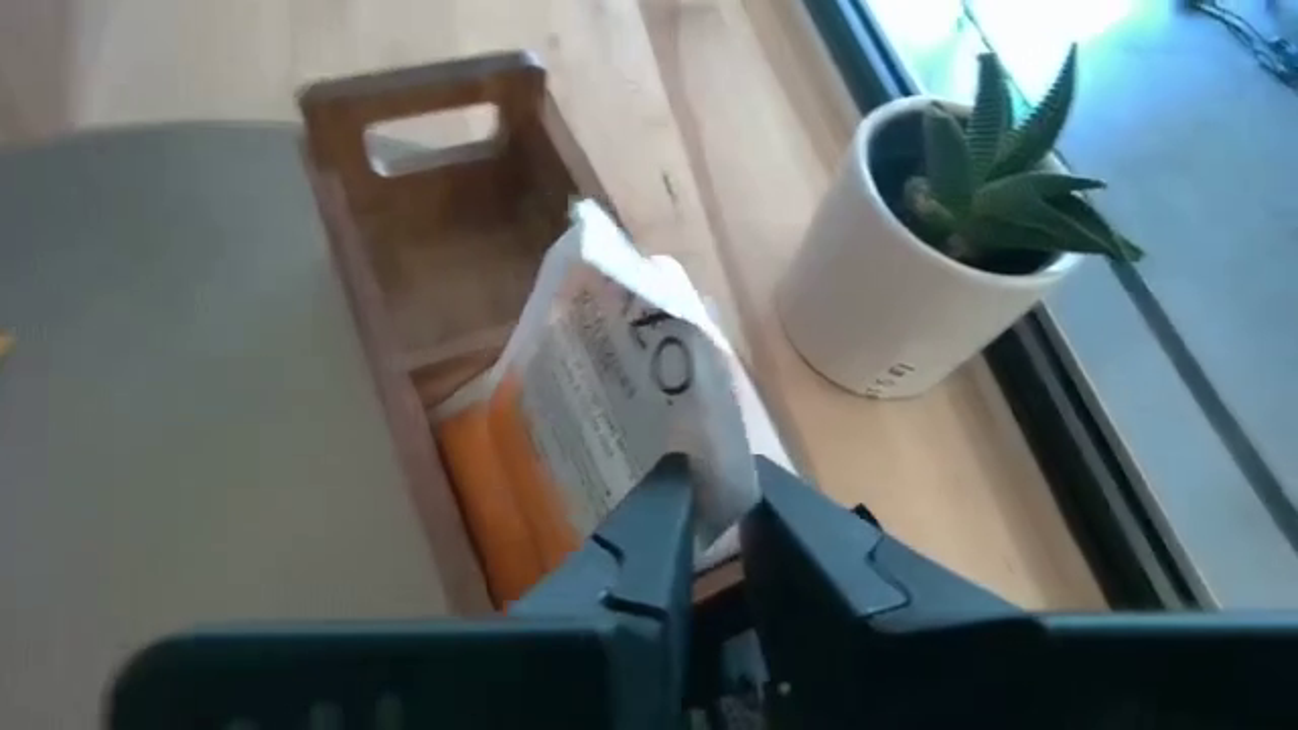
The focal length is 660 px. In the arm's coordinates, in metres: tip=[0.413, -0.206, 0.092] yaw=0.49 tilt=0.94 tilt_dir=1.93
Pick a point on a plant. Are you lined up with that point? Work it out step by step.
Plant: pixel (942, 242)
Going straight down, the gripper lands at: (721, 477)
Gap right in the image: about 0.077 m
Gap up in the image: about 0.088 m
Image right, in the arm's axes = (cos(yaw), sin(yaw)) = (cos(0.49), sin(0.49)) = (0.882, 0.471)
Image up, in the arm's axes = (-sin(yaw), cos(yaw)) = (-0.471, 0.882)
Move = gap right * image right + gap up * image up = 0.077 * (0.882, 0.471) + 0.088 * (-0.471, 0.882) = (0.026, 0.114) m
Goal = tip + move = (0.413, -0.206) + (0.026, 0.114) = (0.439, -0.092) m
Length of the move = sqrt(0.026^2 + 0.114^2) = 0.117 m
Lined up (within 0.02 m)? 0.117 >= 0.02, so no
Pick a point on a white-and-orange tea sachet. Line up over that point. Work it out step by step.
White-and-orange tea sachet: pixel (609, 396)
Going straight down, the gripper lands at: (721, 477)
Gap right in the image: about -0.019 m
Gap up in the image: about 0.013 m
Image right, in the arm's axes = (cos(yaw), sin(yaw)) = (cos(0.49), sin(0.49)) = (0.882, 0.471)
Image up, in the arm's axes = (-sin(yaw), cos(yaw)) = (-0.471, 0.882)
Move = gap right * image right + gap up * image up = -0.019 * (0.882, 0.471) + 0.013 * (-0.471, 0.882) = (-0.023, 0.003) m
Goal = tip + move = (0.413, -0.206) + (-0.023, 0.003) = (0.390, -0.203) m
Length of the move = sqrt((-0.023)^2 + 0.003^2) = 0.023 m
Lined up before moving (within 0.02 m)? 0.023 >= 0.02, so no
